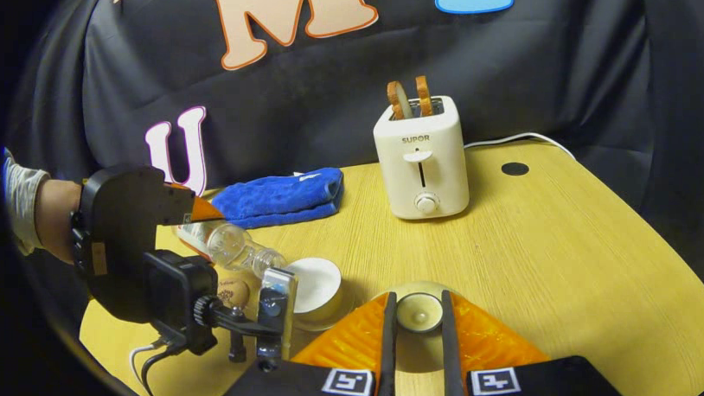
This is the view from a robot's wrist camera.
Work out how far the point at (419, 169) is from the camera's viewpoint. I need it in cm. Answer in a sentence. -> The point at (419, 169) lies at roughly 36.6cm from the camera.
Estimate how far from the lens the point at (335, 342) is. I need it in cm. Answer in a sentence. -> The camera sees the point at (335, 342) at a depth of 10.1cm.
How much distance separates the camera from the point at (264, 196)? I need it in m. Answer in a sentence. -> From the viewpoint of this photo, the point at (264, 196) is 0.617m away.
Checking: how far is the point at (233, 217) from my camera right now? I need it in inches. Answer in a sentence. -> From the lens, the point at (233, 217) is about 22.8in away.
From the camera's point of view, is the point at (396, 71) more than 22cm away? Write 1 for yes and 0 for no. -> 1
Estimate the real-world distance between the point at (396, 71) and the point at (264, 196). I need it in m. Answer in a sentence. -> The segment joining the point at (396, 71) and the point at (264, 196) has a length of 0.429m.
